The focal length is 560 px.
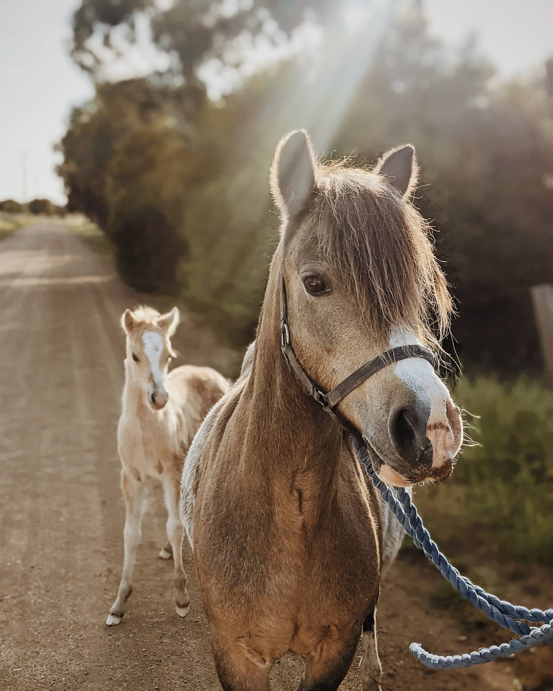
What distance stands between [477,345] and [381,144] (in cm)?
393

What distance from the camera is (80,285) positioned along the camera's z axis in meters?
18.5

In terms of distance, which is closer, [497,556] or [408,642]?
[408,642]

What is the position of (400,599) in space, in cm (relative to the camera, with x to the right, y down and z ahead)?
(94, 194, 428)

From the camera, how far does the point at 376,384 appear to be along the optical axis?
1.51 m

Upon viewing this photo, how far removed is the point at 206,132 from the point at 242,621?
14.8 m

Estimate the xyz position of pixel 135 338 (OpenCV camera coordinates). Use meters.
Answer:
(-1.08, -0.05, 4.29)

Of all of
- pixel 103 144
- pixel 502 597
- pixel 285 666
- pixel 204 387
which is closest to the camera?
pixel 285 666

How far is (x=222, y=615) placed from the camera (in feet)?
6.82

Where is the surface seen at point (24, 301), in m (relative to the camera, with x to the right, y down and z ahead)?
(-7.08, -1.22, 15.77)

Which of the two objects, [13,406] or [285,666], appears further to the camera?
[13,406]

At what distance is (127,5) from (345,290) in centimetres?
2605

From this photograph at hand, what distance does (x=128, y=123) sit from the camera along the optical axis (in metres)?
24.8

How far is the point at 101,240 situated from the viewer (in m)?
34.2

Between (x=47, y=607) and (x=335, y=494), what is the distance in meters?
2.81

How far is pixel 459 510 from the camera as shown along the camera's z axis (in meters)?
5.32

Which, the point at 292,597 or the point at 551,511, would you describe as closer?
the point at 292,597

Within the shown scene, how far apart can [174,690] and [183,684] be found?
6 centimetres

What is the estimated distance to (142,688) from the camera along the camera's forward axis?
314cm

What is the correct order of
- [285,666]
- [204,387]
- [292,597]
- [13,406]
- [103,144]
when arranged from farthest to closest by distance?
[103,144], [13,406], [204,387], [285,666], [292,597]

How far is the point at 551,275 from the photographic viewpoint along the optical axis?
9.75 m

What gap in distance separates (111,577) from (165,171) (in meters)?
15.3

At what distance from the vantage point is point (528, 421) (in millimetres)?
6414
